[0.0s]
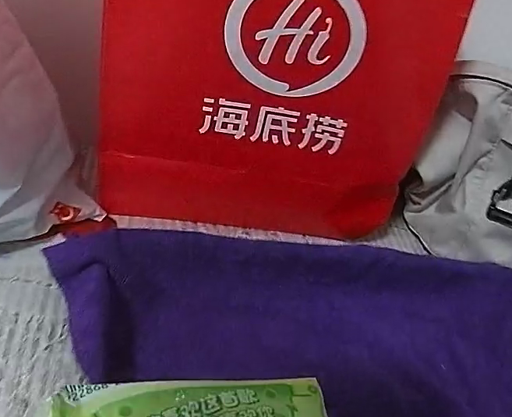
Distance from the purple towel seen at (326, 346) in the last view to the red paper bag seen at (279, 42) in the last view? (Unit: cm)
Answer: roughly 18.9 centimeters
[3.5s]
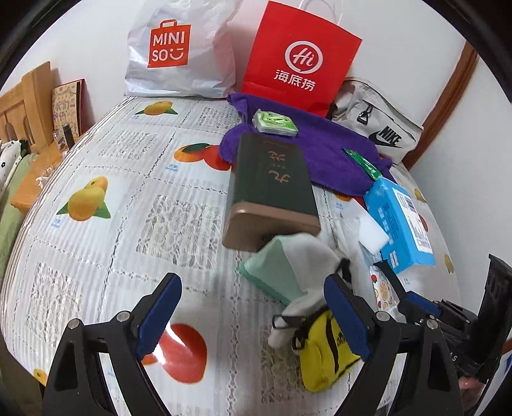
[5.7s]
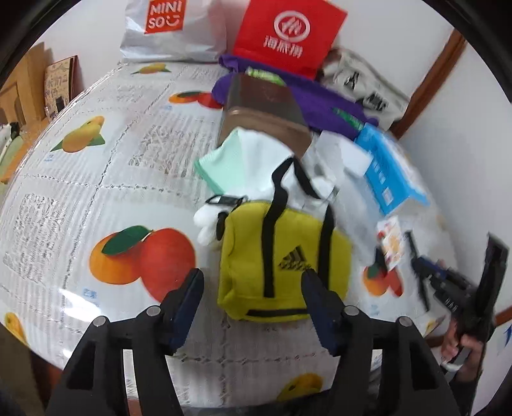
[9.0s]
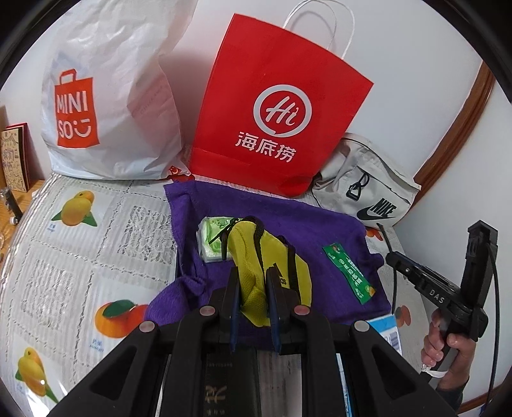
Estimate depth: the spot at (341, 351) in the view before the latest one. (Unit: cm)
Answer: roughly 5.9 centimeters
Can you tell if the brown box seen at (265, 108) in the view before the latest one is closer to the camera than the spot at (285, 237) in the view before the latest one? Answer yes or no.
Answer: no
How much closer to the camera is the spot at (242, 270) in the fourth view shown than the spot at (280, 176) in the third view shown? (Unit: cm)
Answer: 2.9 centimeters
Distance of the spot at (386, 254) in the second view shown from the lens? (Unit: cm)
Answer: roughly 24.0 centimeters
